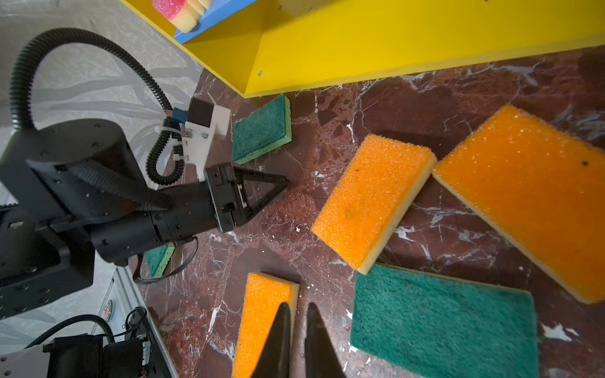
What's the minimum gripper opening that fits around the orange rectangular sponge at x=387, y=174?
Around 0.069 m
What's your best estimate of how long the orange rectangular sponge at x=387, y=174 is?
Around 0.116 m
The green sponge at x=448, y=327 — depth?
Around 0.158 m
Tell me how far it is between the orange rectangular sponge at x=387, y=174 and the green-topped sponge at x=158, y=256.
Around 0.461 m
